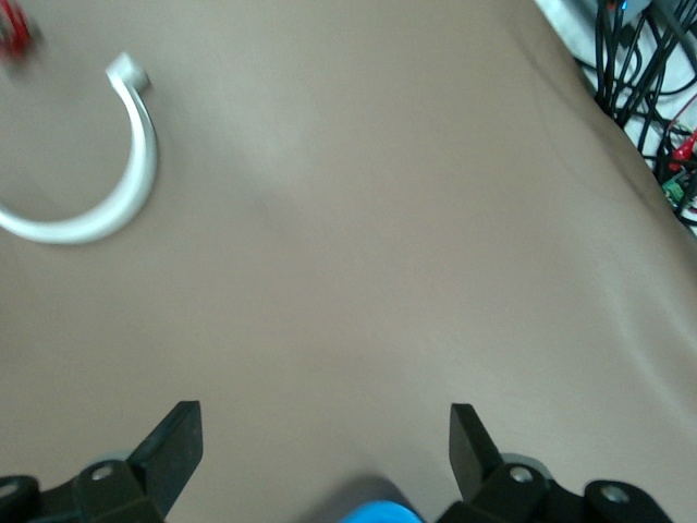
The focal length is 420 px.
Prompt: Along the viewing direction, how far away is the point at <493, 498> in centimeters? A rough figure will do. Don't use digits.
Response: nine centimetres

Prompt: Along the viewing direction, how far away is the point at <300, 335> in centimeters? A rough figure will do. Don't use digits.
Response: thirty-nine centimetres

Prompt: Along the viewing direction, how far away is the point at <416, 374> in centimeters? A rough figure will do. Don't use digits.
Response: forty centimetres

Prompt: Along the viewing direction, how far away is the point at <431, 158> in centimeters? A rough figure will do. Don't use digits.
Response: thirty-nine centimetres

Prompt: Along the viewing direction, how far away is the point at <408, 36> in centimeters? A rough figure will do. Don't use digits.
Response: thirty-nine centimetres

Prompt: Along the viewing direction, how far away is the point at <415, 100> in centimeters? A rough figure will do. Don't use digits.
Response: thirty-nine centimetres

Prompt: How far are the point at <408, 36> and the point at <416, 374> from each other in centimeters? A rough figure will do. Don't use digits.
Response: thirty-two centimetres

